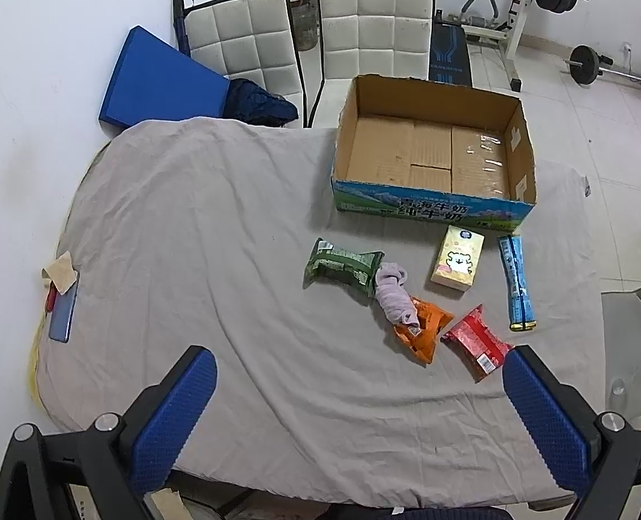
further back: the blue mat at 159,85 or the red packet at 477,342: The blue mat
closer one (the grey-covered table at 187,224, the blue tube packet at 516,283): The blue tube packet
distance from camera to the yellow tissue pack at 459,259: 20.0 inches
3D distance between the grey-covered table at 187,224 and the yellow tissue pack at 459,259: 19.5 inches
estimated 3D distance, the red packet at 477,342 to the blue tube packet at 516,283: 5.0 inches
